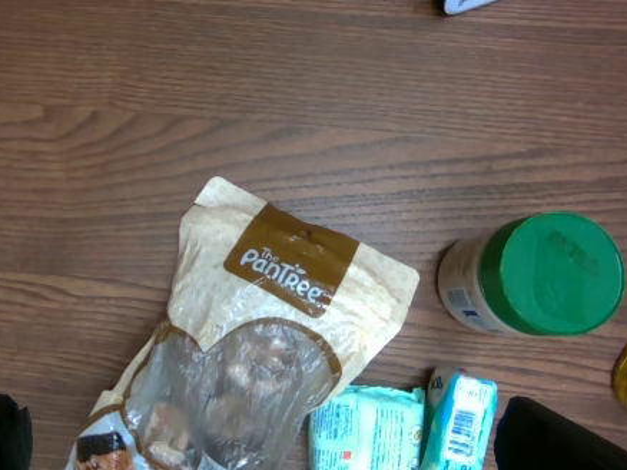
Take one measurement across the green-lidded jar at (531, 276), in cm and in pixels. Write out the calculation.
True size ≈ 6.2 cm
Edges: (531, 217), (531, 334)
Size in the image = 334 − 217 = 117 px
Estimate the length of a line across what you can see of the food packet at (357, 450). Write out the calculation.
True size ≈ 6.6 cm
Edges: (311, 450), (420, 450)
Size in the image = 420 − 311 = 109 px
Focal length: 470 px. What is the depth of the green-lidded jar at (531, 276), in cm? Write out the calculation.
Depth = focal length × true size ÷ size in the image = 470 × 6.2 ÷ 117 = 24.9 cm
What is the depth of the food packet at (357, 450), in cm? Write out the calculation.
Depth = focal length × true size ÷ size in the image = 470 × 6.6 ÷ 109 = 28.5 cm
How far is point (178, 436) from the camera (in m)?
0.286
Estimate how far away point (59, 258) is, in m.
0.326
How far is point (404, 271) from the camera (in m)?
0.303
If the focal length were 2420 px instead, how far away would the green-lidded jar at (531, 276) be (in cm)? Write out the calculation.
Depth = focal length × true size ÷ size in the image = 2420 × 6.2 ÷ 117 = 128.2 cm
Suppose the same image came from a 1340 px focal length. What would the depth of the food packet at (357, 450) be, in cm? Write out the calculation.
Depth = focal length × true size ÷ size in the image = 1340 × 6.6 ÷ 109 = 81.1 cm
